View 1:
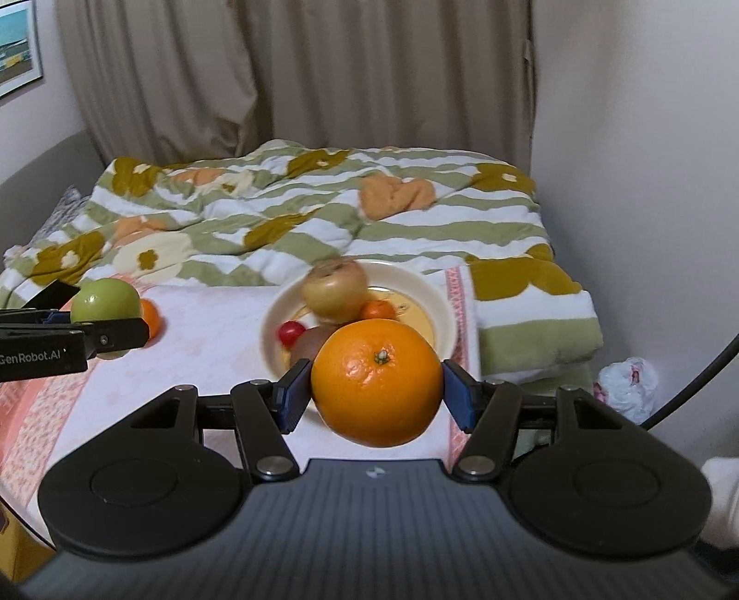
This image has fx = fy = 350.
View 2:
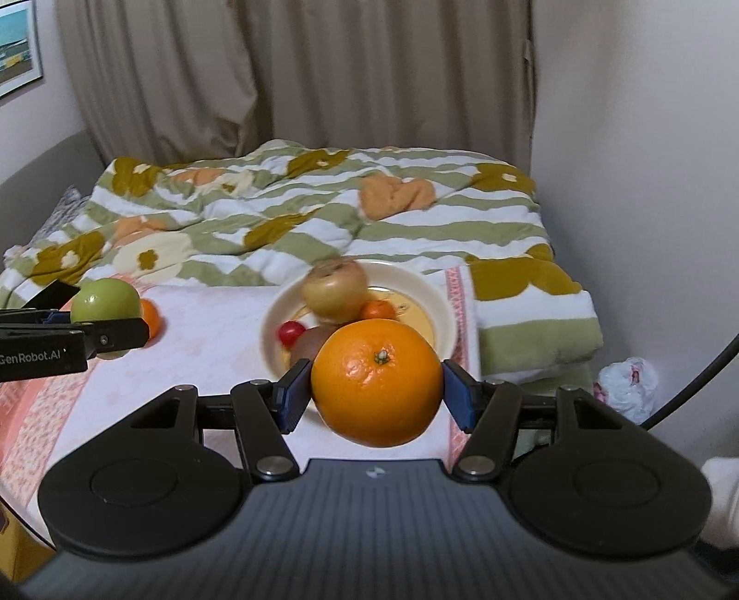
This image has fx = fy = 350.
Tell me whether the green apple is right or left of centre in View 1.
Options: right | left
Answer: left
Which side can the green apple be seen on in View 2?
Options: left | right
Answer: left
